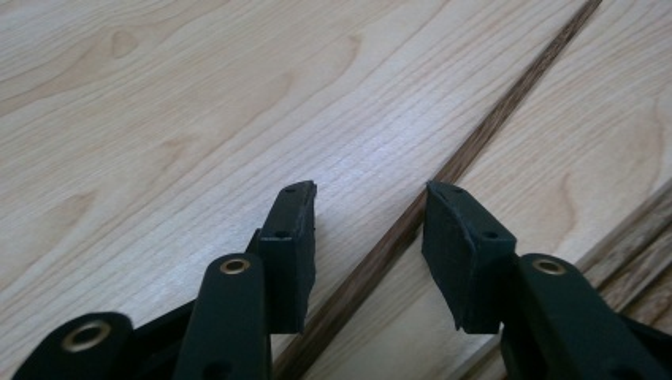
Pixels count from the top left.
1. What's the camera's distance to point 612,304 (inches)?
3.9 inches.
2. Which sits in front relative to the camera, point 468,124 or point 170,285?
The nearer one is point 170,285.
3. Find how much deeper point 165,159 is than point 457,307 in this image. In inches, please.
It's 1.8 inches deeper.
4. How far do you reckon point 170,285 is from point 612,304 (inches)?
5.2 inches or so.
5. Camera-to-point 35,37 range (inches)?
It's 5.7 inches away.
